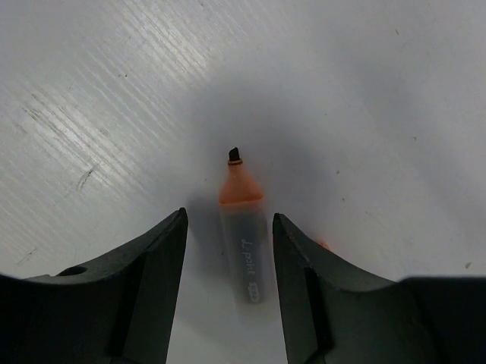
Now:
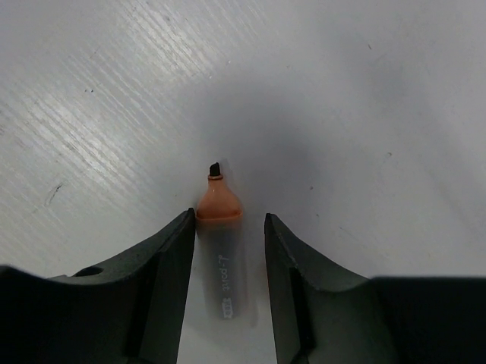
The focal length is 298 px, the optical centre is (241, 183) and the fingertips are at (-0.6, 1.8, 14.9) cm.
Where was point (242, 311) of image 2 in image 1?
[269, 295]
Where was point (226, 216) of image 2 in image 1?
[247, 200]
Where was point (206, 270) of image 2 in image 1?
[230, 253]
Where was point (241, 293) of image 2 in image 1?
[267, 278]
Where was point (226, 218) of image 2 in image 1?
[248, 202]
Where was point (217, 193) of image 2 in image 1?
[238, 178]
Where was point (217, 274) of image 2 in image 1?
[241, 258]
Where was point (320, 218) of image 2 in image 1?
[346, 202]
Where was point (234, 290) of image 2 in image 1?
[259, 274]
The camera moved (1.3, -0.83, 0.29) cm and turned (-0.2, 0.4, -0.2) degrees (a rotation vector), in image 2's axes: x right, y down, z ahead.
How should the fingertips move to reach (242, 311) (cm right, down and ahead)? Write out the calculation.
Match in image 1: (269, 295)
Lens distortion: small
With the camera's turn undone = (269, 295) rotated by (0.2, -0.4, 0.2) degrees = (266, 294)
Disparity in x = 266 - 242 = 24 px
Pixels from centre = 266 - 241 = 25 px
Depth = (focal length × move right - pixels from centre × move ahead) / disparity = (298 × 1.3 - 25 × 0.29) / 24 = (387.4 - 7.25) / 24 = 380.15 / 24 = 15.8 cm
Right of the camera = (x - centre x) × depth / focal length = (242 - 241) × 15.8 / 298 = 0.1 cm
Down from the camera = (y - centre y) × depth / focal length = (311 - 183) × 15.8 / 298 = 6.8 cm
From the fingertips = (right, down, depth) - fingertips = (0.1, 6.8, 15.8) - (-0.6, 1.8, 14.9) = (0.7, 5.0, 0.9) cm
Between the fingers? no
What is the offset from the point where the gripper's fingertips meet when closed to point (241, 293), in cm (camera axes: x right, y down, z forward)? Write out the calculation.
Match in image 1: (267, 278)
Lens distortion: small
With the camera's turn undone = (267, 278) rotated by (0.2, -0.4, 0.2) degrees = (265, 277)
Disparity in x = 265 - 241 = 24 px
Pixels from centre = 265 - 241 = 24 px
Depth = (focal length × move right - pixels from centre × move ahead) / disparity = (298 × 1.3 - 24 × 0.29) / 24 = (387.4 - 6.96) / 24 = 380.44 / 24 = 15.9 cm
Right of the camera = (x - centre x) × depth / focal length = (241 - 241) × 15.9 / 298 = 0.0 cm
Down from the camera = (y - centre y) × depth / focal length = (293 - 183) × 15.9 / 298 = 5.9 cm
From the fingertips = (right, down, depth) - fingertips = (0.0, 5.9, 15.9) - (-0.6, 1.8, 14.9) = (0.6, 4.1, 1.0) cm
Between the fingers? no
